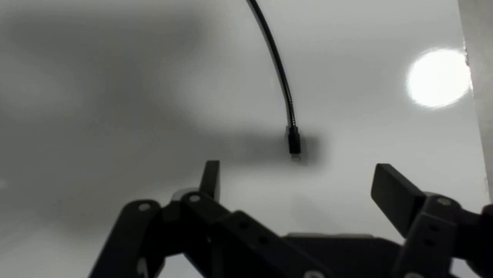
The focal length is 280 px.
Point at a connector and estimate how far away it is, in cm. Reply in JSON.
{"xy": [293, 135], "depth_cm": 20.7}
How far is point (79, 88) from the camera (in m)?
0.218
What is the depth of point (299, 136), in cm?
20.9
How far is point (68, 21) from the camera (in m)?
0.205
